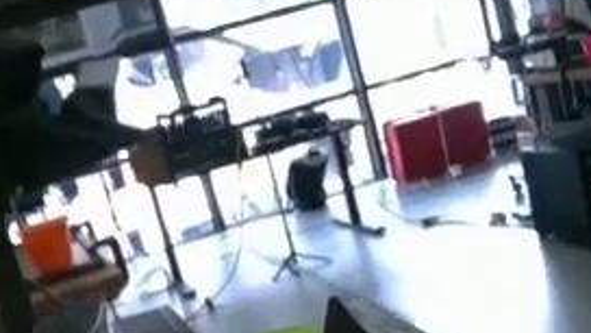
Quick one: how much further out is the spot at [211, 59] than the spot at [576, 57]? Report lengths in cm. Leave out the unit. 91
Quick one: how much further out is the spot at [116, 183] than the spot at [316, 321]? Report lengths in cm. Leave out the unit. 97
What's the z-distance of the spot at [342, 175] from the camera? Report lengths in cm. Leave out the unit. 531
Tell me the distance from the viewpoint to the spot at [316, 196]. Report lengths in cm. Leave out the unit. 529
